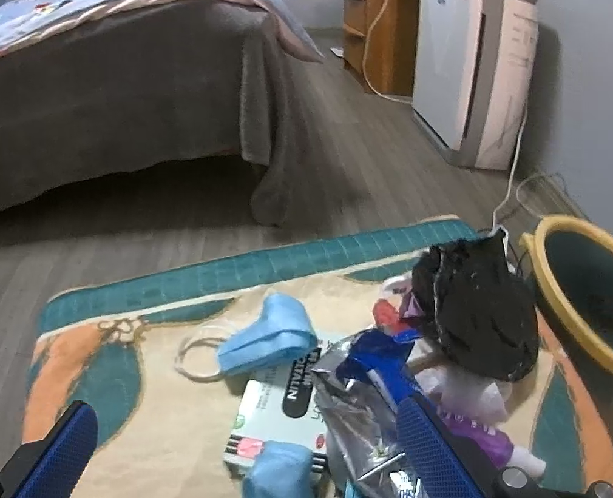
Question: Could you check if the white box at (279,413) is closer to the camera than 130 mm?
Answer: No.

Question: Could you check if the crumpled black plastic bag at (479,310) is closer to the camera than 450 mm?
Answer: Yes.

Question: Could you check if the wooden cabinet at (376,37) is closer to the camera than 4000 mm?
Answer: Yes.

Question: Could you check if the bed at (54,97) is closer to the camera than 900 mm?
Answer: Yes.

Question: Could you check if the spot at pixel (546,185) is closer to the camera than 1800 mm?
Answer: Yes.

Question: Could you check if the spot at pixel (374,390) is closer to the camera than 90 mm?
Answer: No.

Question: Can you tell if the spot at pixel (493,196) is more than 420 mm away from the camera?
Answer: Yes.

